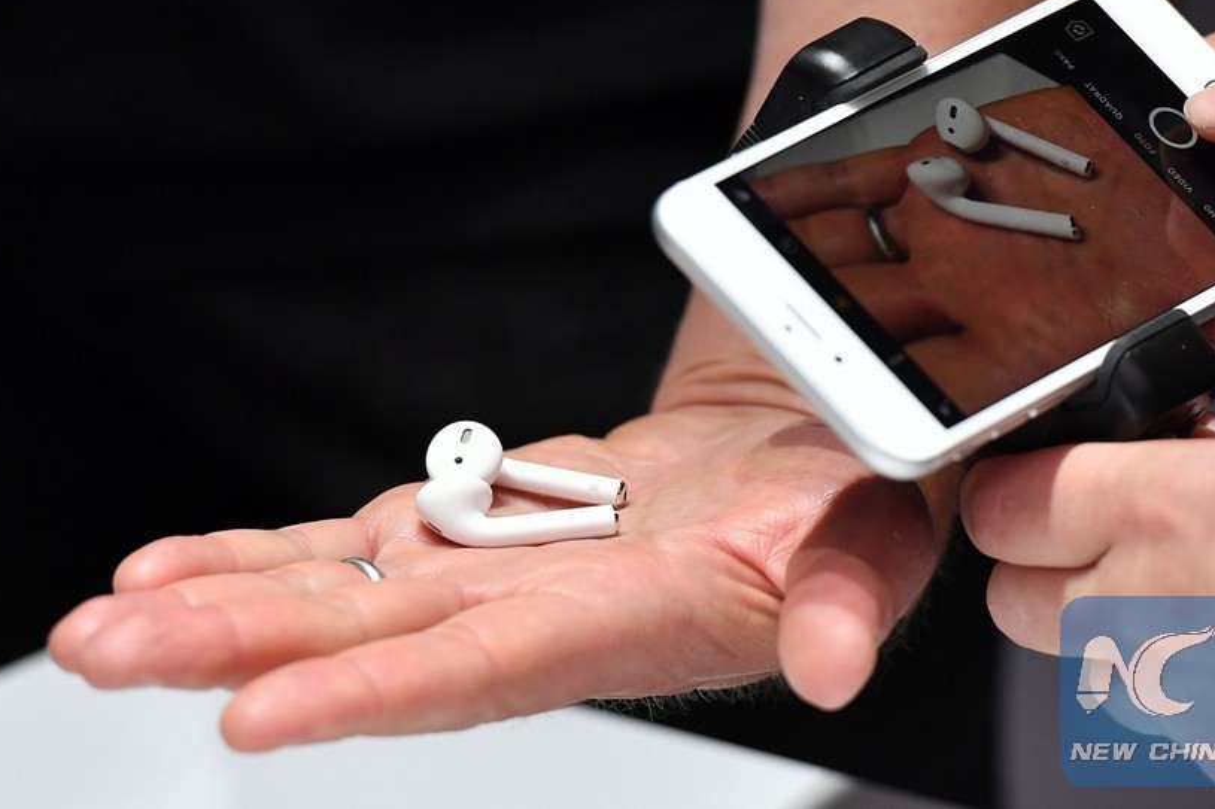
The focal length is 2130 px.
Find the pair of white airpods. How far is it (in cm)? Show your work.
Location: (488, 468)
Opposite edges: (430, 477), (619, 517)
Apparent size = √((619 − 430)² + (517 − 477)²) = 193 px
True size ≈ 3.9 cm
Depth = focal length × true size ÷ apparent size = 2130 × 3.9 ÷ 193 = 43.0 cm
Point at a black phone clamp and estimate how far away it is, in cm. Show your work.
Location: (1130, 370)
Opposite edges: (804, 48), (1184, 432)
Apparent size = √((1184 − 804)² + (432 − 48)²) = 540 px
True size ≈ 10.2 cm
Depth = focal length × true size ÷ apparent size = 2130 × 10.2 ÷ 540 = 40.2 cm
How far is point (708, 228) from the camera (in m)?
0.399
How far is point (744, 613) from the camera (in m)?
0.413
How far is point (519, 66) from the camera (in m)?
0.555
